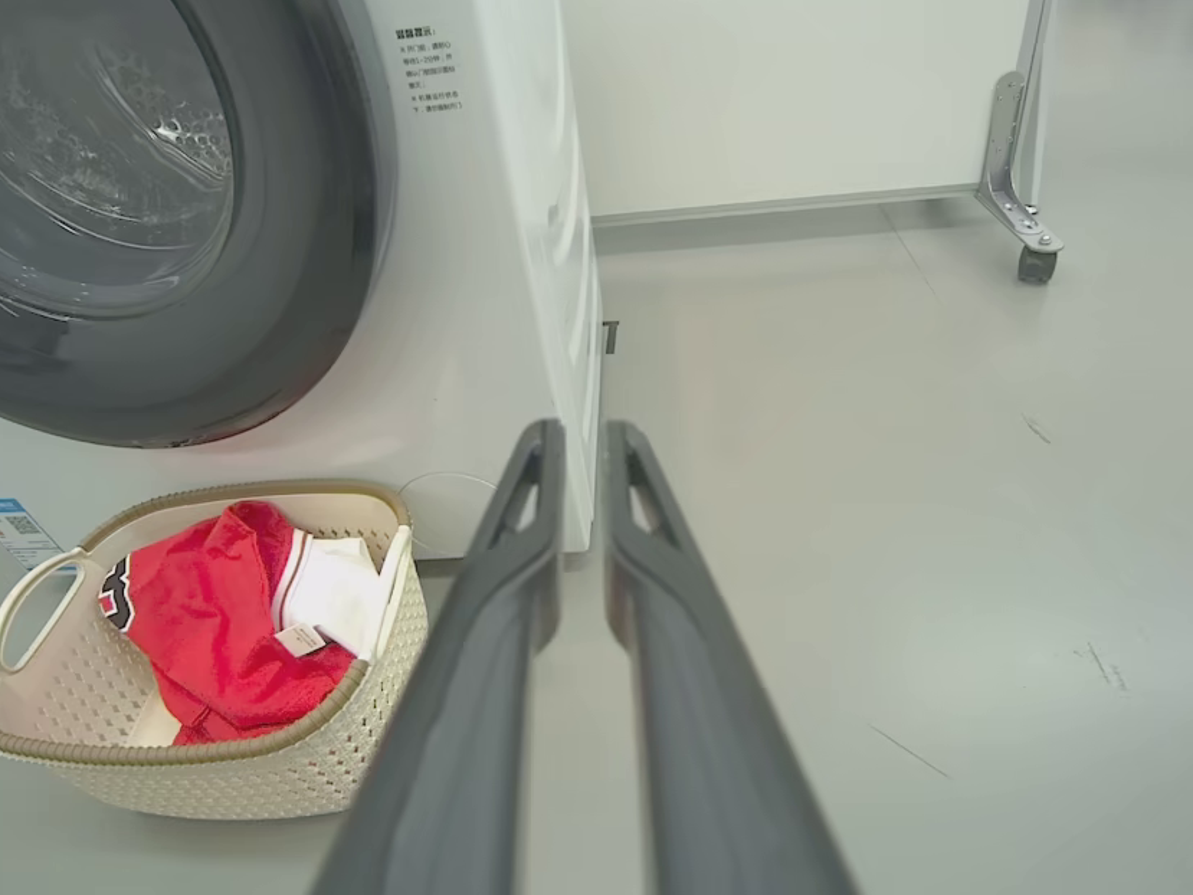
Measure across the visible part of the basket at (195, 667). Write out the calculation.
Real span ≈ 24.1 cm
Opposite edges: (195, 491), (195, 818)
Span in pixels = 818 - 491 = 327 px
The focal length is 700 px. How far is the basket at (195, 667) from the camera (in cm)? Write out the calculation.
Depth = focal length × real span / span in pixels = 700 × 24.1 / 327 = 51.6 cm
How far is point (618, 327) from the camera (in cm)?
96.3
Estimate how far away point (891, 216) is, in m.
1.097
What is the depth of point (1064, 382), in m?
0.732
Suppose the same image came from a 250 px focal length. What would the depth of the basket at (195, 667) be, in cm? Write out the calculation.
Depth = focal length × real span / span in pixels = 250 × 24.1 / 327 = 18.4 cm
